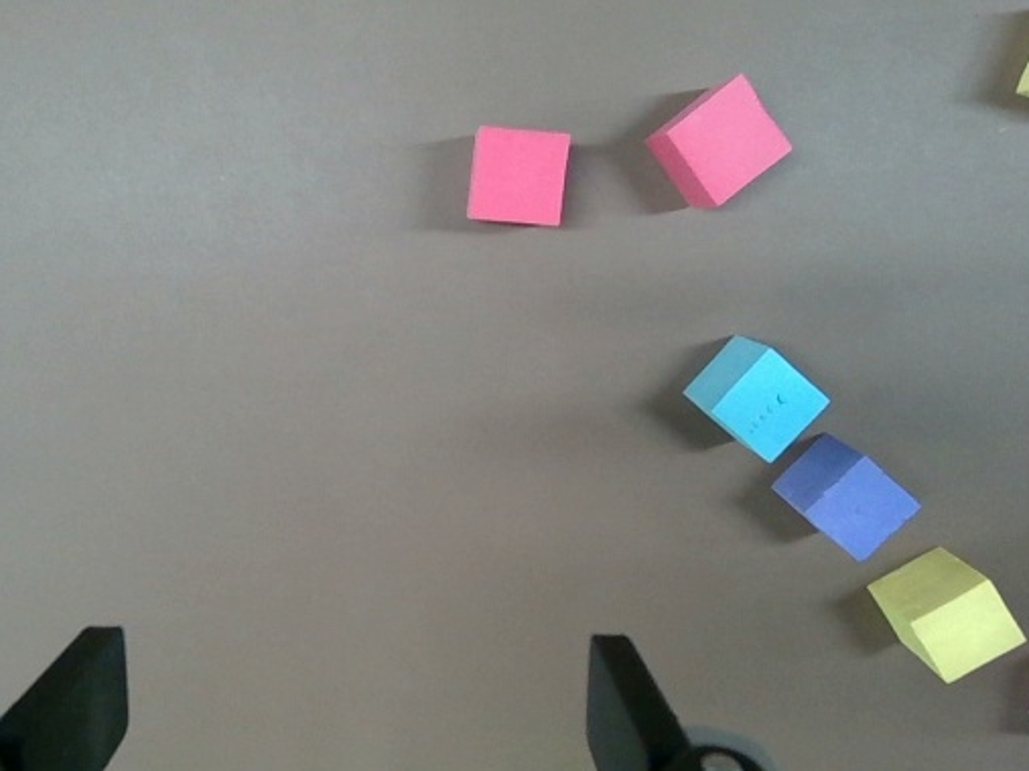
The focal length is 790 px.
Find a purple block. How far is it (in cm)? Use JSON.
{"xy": [833, 485], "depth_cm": 55.3}
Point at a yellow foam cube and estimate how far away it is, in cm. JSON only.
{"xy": [944, 611], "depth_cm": 56.8}
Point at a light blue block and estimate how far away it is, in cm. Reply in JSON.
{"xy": [751, 390], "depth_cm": 54.0}
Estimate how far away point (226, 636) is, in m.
0.654
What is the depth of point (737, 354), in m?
0.567
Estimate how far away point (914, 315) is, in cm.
58.6
